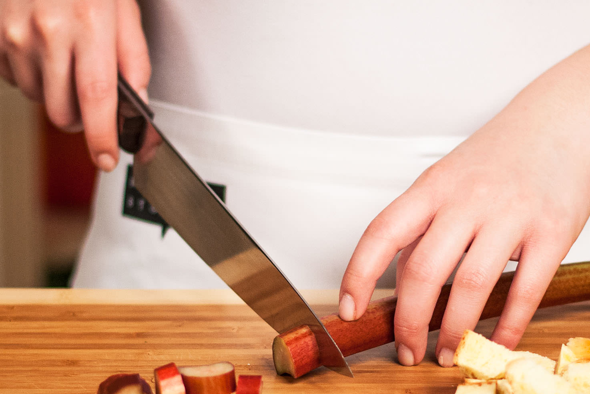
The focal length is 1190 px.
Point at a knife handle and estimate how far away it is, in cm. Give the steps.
Position in the image: (131, 117)
Endpoints: (120, 72), (135, 152)
Apparent size = √((135 − 120)² + (152 − 72)²) = 81 px
Physical size ≈ 4.4 cm
Depth = focal length × physical size / apparent size = 1190 × 4.4 / 81 = 64.6 cm
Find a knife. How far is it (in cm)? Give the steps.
Position in the image: (211, 226)
Endpoints: (118, 75), (342, 373)
Apparent size = √((342 − 118)² + (373 − 75)²) = 373 px
Physical size ≈ 19.2 cm
Depth = focal length × physical size / apparent size = 1190 × 19.2 / 373 = 61.3 cm
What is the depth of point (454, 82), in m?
0.754
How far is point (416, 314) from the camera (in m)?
0.590
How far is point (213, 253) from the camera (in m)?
0.619
